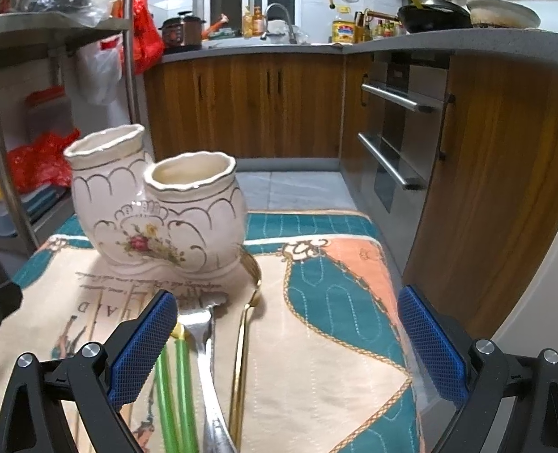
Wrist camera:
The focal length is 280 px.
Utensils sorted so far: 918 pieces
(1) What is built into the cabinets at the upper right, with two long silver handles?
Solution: A kitchen appliance, like an oven
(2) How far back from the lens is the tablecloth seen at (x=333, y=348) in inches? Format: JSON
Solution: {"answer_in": 7.3}
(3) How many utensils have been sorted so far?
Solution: So far, 918 pieces have been sorted.
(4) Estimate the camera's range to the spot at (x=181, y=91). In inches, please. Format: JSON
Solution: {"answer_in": 56.1}
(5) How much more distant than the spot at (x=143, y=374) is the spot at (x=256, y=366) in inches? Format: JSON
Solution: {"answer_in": 3.9}
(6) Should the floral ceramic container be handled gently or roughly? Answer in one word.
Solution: Gently
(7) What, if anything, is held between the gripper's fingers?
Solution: Nothing, it's empty
